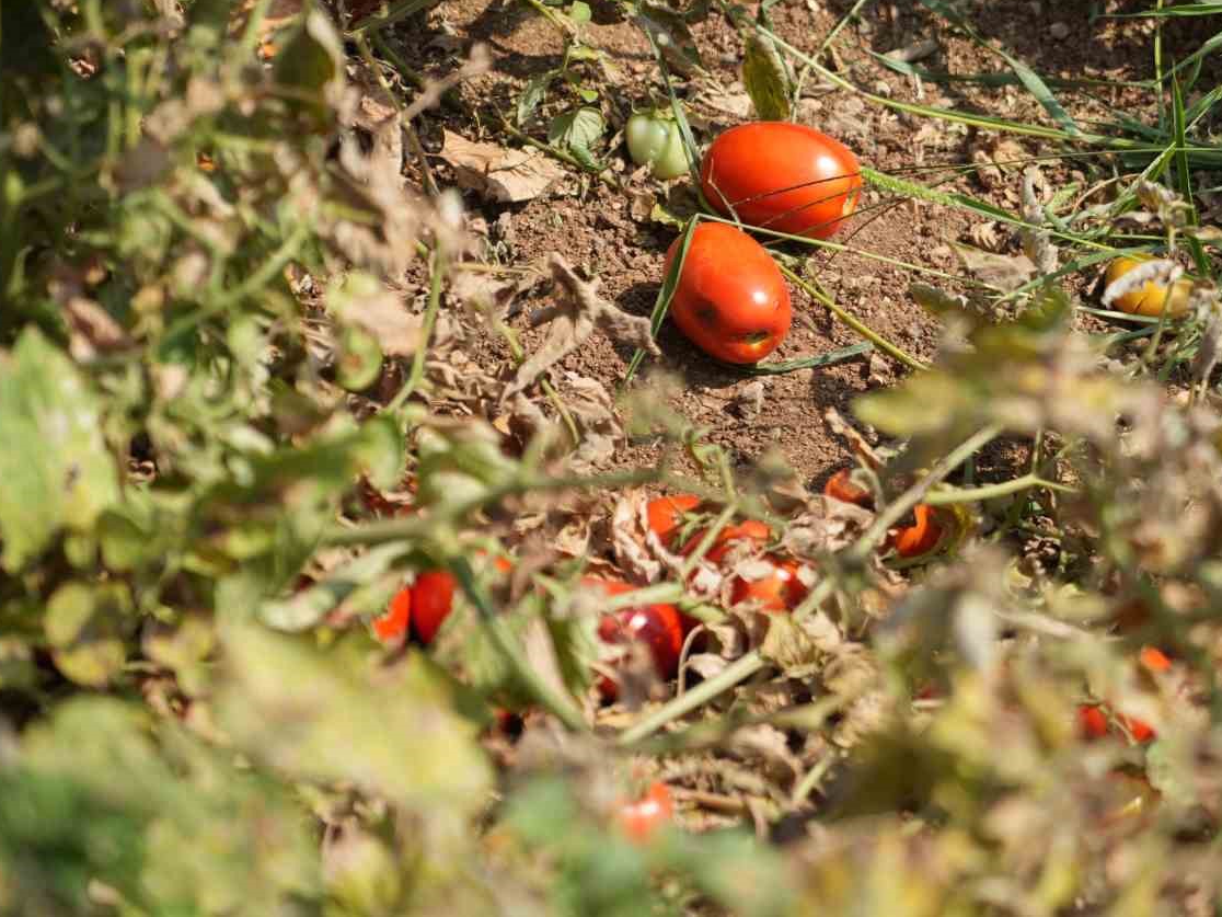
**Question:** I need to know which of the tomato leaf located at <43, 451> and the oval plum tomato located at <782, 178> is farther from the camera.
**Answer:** The oval plum tomato is further.

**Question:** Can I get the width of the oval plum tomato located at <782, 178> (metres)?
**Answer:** Maybe 0.048 m.

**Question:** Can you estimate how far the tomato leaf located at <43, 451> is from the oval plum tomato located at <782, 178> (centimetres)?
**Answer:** About 41.9 cm, straight-line.

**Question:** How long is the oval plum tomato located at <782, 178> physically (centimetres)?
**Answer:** close to 7.0 cm

